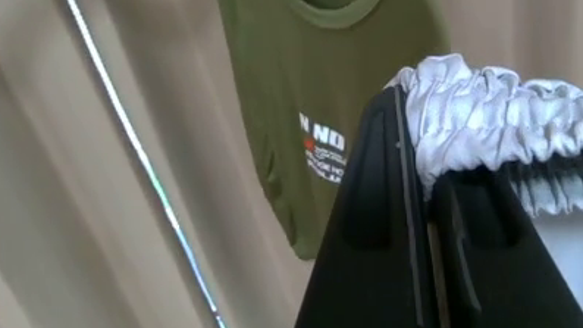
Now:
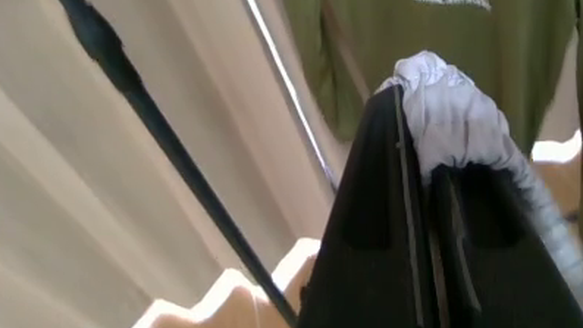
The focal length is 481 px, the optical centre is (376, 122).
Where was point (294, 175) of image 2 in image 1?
out of view
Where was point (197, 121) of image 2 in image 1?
[62, 277]
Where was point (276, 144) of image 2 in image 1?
[160, 305]
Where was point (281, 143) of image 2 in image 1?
[166, 303]
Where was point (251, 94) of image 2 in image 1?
[132, 249]
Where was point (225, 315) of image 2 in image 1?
out of view
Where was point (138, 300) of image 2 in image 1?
out of view
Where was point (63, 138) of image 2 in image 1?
out of view
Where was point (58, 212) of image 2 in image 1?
out of view
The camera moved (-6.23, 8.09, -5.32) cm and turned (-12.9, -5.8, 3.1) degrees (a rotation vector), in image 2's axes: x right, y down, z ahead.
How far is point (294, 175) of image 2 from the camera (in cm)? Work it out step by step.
Same point in image 1: out of view, so can't triangulate
Depth ≈ 89.6 cm
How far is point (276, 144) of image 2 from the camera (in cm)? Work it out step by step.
Same point in image 1: (160, 305)
Lens distortion: small
Corrected for the turn = (160, 305) rotated by (12.9, 5.8, -3.1) degrees = (233, 194)
Parallax in y = 194 − 144 = 50 px
Pixels from centre = 194 − 122 = 72 px
Depth = (focal length × move down − pixels from centre × move ahead) ÷ parallax = (481 × 8.09 − 72 × (-5.32)) ÷ 50 = (3891.29 − (-383.04)) ÷ 50 = 4274.33 ÷ 50 = 85.5 cm
